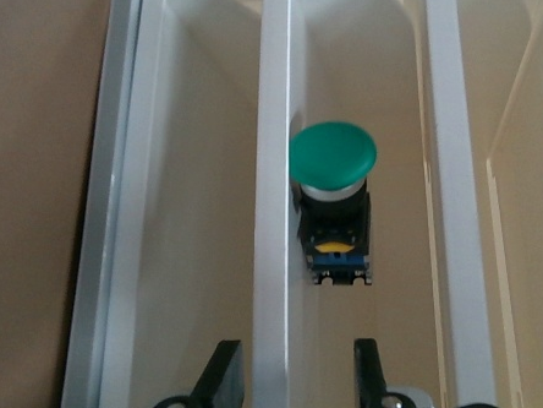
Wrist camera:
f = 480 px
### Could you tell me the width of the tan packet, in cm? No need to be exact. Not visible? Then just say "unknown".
unknown

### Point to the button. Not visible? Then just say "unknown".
<330, 150>

